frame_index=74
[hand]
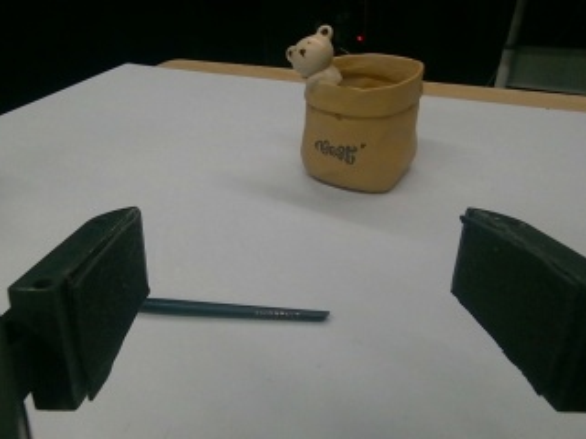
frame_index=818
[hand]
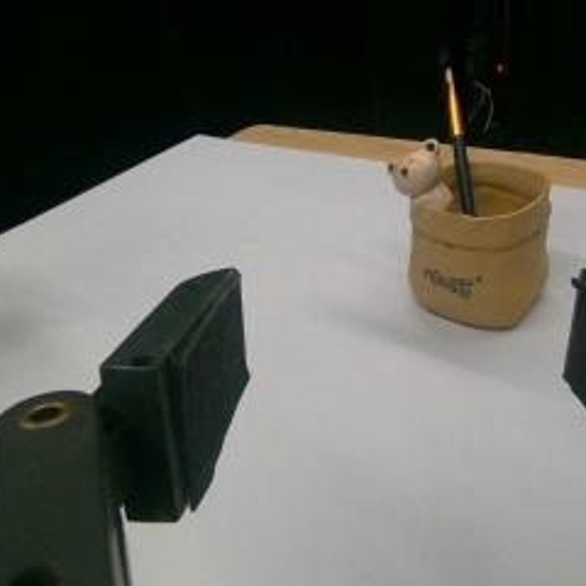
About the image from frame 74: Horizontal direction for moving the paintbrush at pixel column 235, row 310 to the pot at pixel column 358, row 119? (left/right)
right
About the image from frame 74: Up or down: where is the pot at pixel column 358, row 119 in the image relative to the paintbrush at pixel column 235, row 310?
up
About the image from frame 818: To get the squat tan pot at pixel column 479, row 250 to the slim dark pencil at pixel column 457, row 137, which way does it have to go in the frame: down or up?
up
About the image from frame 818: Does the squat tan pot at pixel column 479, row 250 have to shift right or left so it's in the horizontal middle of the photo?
left
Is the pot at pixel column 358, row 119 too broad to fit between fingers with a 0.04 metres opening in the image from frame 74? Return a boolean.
true
